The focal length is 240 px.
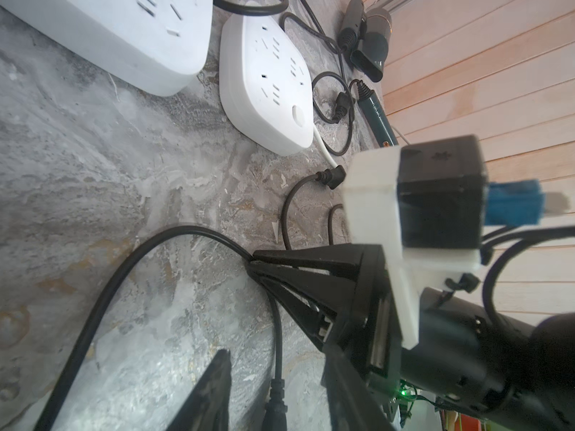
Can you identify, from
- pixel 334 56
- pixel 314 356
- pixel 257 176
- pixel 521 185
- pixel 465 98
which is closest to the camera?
pixel 521 185

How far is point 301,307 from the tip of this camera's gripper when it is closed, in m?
0.073

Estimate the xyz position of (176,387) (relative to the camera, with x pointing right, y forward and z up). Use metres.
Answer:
(-0.061, 0.129, -0.089)

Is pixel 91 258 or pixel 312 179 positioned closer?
pixel 91 258

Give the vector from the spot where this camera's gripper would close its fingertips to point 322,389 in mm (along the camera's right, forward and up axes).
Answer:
(39, 146, -111)

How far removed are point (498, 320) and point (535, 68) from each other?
0.677 m

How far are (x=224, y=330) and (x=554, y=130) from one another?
758mm

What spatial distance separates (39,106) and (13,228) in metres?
0.050

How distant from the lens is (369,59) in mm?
424

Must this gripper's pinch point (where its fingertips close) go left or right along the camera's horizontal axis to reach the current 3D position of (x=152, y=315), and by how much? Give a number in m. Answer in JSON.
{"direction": "left", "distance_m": 0.068}

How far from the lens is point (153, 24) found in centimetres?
11.6

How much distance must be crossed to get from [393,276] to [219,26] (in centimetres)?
21.5

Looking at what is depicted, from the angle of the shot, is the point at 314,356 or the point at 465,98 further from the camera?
the point at 465,98

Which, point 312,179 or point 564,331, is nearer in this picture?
point 564,331

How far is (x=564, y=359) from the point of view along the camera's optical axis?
11.4 cm

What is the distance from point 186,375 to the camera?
0.440 ft

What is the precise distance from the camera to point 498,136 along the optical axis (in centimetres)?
58.8

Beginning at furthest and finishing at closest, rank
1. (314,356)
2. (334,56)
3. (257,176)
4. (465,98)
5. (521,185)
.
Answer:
(465,98), (334,56), (314,356), (257,176), (521,185)

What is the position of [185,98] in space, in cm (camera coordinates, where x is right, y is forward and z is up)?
(-6.8, 16.0, 7.3)

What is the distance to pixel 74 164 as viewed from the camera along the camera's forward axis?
107mm

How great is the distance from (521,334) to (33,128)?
25.7 cm

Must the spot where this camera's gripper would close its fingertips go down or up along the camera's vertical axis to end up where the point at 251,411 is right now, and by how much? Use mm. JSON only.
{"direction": "down", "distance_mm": 77}

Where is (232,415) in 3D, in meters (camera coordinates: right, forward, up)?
(-0.036, 0.154, -0.122)

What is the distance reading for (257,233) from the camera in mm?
196

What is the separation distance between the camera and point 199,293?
5.83 inches

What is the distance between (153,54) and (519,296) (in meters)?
0.815

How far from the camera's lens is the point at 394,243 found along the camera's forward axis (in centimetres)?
8.8
